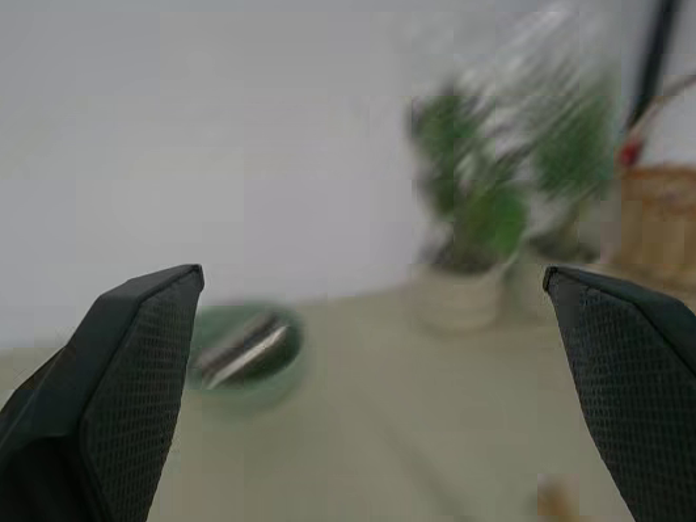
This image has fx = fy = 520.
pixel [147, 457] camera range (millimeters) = 75
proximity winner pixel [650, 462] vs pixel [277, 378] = pixel [650, 462]
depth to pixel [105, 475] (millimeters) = 64
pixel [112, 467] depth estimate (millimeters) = 65
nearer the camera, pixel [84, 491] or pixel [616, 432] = pixel [84, 491]
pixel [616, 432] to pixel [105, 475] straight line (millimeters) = 75
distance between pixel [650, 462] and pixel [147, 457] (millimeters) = 71
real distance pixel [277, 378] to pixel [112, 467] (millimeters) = 462
